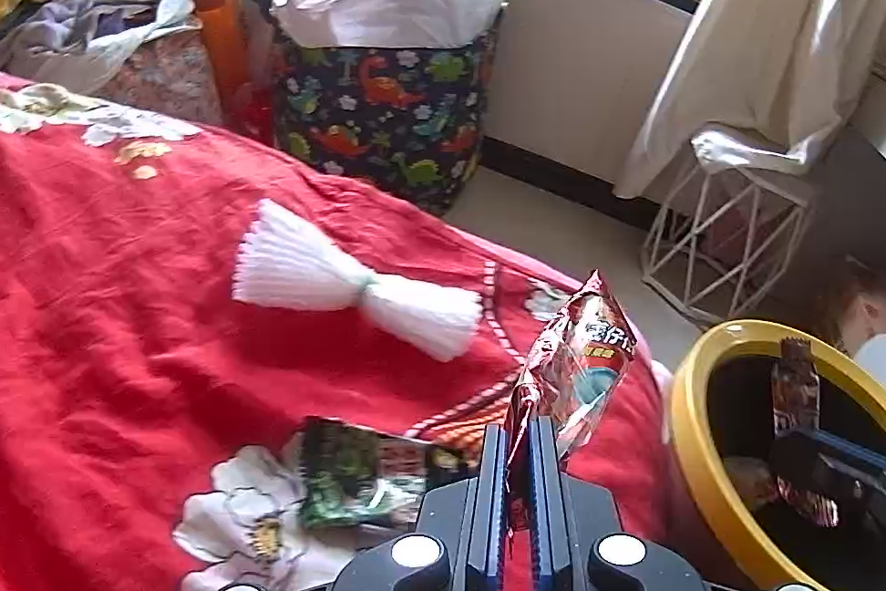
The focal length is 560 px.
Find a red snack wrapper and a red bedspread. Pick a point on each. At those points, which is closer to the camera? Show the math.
Red snack wrapper: at (569, 377), depth ~ 14.4 cm
Red bedspread: at (43, 368), depth ~ 21.2 cm
Comparison: 14.4 < 21.2
Closer to the camera: red snack wrapper
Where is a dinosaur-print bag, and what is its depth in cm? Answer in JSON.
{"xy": [386, 118], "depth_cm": 112.4}
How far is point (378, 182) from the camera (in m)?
1.24
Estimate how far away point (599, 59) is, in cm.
136.3
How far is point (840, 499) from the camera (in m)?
0.16
